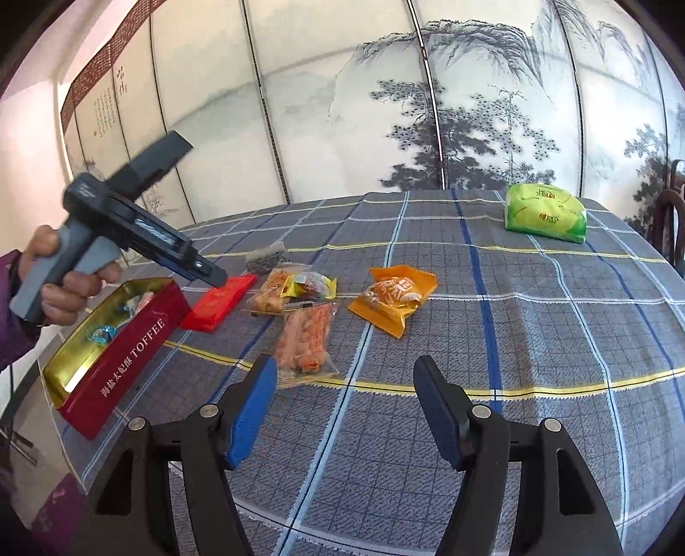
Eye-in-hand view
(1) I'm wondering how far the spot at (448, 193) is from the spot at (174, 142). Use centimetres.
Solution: about 52.5 cm
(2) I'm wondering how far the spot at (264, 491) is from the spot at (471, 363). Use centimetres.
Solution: about 16.8 cm
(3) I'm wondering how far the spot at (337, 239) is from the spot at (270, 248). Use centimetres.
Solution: about 10.2 cm
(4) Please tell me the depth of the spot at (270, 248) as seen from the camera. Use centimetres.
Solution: about 36.2 cm
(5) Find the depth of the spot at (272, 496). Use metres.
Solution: about 0.118 m
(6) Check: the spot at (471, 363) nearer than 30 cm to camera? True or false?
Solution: true
